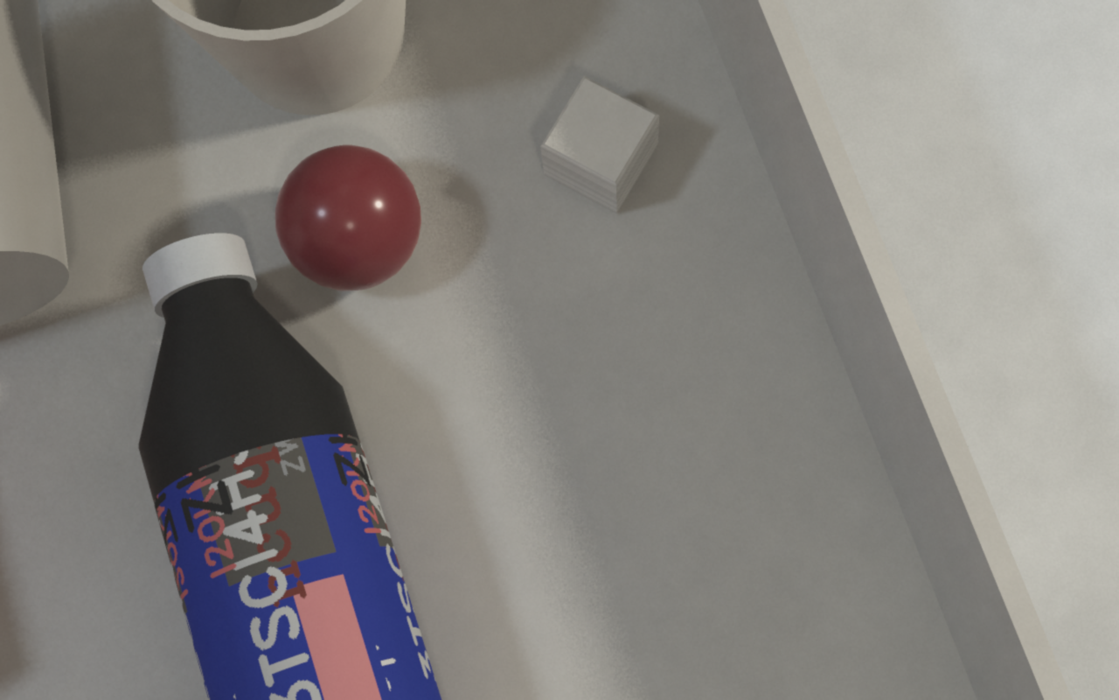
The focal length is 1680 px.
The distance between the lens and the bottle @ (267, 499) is 0.437 metres.
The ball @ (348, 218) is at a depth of 0.474 metres.
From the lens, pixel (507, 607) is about 0.486 metres away.
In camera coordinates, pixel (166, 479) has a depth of 0.448 metres.
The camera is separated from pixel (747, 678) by 0.478 metres.
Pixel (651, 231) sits 0.513 metres from the camera.
